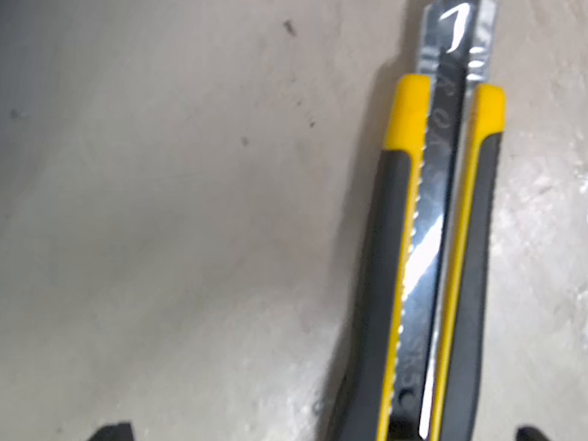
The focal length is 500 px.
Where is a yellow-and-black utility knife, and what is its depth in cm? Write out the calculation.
Pixel: (403, 414)
Endpoints: (358, 293), (483, 317)
Apparent span = sqrt((483 - 358)**2 + (317 - 293)**2) = 127 px
Physical span ~ 3.3 cm
Depth = focal length * physical span / apparent span = 500 * 3.3 / 127 = 13.0 cm
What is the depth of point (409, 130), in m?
0.126
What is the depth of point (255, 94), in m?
0.138
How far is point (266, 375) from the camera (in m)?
0.148
